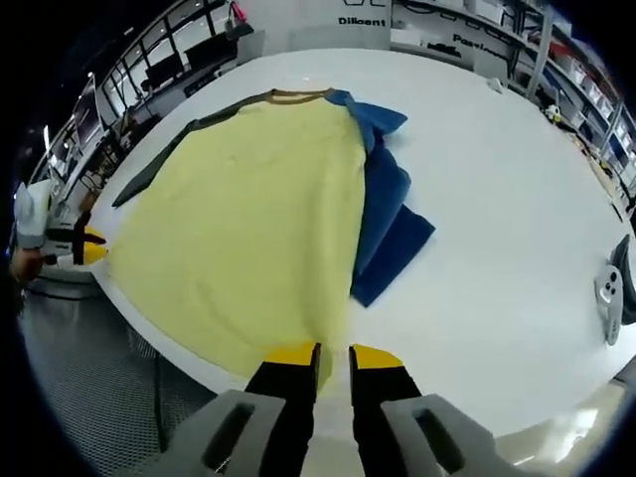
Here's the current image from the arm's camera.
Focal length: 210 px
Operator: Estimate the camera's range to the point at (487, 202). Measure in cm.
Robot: 18.0 cm
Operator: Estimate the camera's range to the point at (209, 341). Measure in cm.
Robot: 13.8 cm
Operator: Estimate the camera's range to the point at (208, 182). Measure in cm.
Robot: 22.0 cm
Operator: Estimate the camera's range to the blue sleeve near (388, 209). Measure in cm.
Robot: 16.2 cm
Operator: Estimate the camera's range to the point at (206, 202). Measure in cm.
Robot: 20.4 cm
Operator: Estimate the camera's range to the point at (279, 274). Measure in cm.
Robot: 15.9 cm
